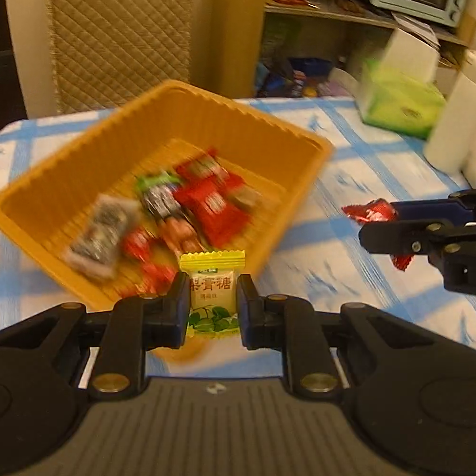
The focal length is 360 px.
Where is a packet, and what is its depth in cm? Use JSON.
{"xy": [212, 272], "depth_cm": 15.5}
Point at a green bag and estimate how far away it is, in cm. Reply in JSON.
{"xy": [395, 102], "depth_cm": 47.9}
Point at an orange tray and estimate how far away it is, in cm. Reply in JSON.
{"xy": [175, 121], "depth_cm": 42.4}
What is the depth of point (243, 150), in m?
0.40
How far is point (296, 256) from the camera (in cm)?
32.8
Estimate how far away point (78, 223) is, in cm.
32.9
